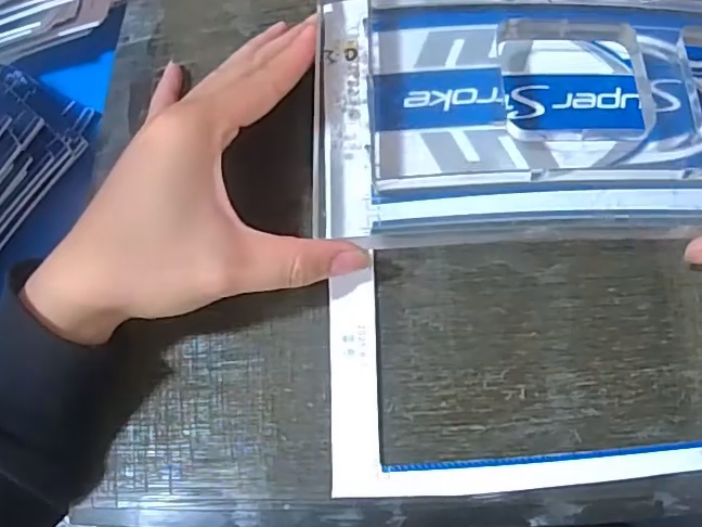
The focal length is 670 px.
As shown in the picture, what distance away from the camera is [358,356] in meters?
0.28

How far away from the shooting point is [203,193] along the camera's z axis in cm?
25.7

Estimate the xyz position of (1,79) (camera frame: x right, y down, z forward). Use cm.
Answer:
(-21.7, -12.3, 36.6)

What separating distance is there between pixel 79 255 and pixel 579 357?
8.25 inches

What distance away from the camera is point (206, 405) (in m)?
0.28

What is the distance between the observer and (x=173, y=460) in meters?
0.27

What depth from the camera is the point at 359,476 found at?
0.852 feet

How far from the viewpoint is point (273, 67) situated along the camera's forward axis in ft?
0.95

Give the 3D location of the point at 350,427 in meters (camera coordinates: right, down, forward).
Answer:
(0.000, 0.067, 0.266)

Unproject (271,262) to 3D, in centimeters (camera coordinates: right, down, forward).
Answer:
(-3.1, -0.1, 25.9)

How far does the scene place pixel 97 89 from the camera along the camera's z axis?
0.37 m

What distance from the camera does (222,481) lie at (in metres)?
0.27

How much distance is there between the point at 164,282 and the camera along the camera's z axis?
25.0 centimetres
